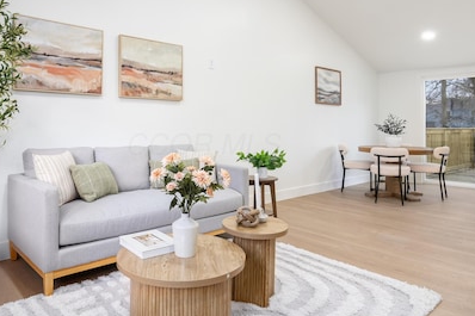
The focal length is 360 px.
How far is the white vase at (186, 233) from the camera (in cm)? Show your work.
Edge pixels: (184, 213), (184, 258)
Actual span: about 23.0 cm
Apparent span = 258 - 213 = 45 px
Depth = focal length * actual span / apparent span = 360 * 23.0 / 45 = 184.0 cm
